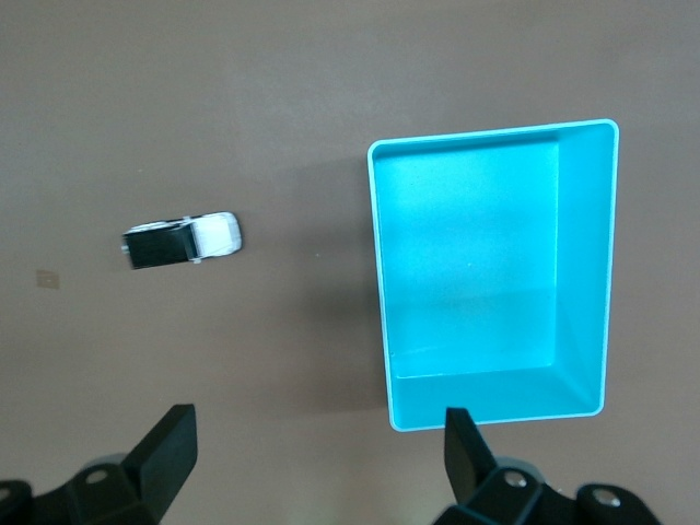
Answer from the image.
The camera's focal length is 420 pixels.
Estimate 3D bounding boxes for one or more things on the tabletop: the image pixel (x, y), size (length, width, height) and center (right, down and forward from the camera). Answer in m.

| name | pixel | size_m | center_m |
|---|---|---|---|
| white toy car | [216, 234] | [0.116, 0.049, 0.066] | [-0.192, -0.029, 0.499] |

